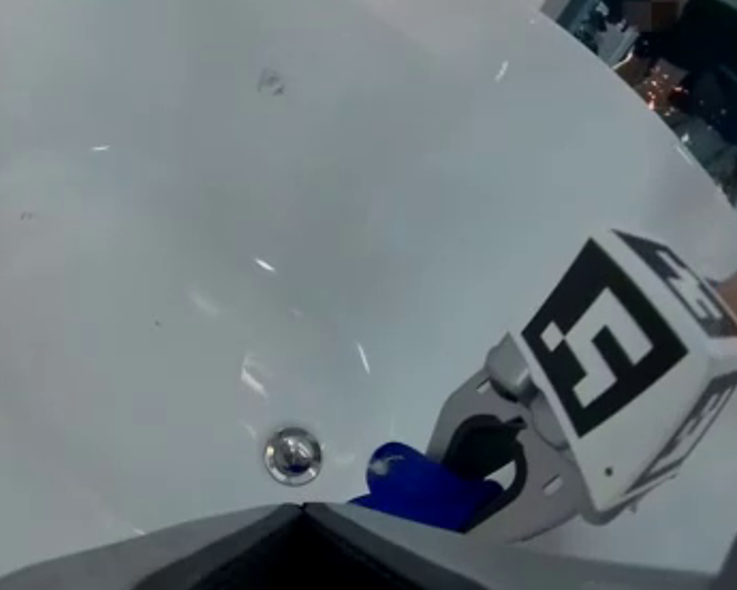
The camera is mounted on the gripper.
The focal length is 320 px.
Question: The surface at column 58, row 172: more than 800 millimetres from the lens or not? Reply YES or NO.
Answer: NO

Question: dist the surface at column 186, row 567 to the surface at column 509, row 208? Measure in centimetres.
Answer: Approximately 37.0 centimetres.

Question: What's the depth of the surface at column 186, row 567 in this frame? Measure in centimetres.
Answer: 4.8 centimetres or so.

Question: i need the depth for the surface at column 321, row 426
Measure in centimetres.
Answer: Roughly 36.3 centimetres.

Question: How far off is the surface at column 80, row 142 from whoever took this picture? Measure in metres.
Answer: Estimated at 0.343 metres.

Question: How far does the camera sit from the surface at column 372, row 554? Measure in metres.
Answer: That's 0.061 metres.

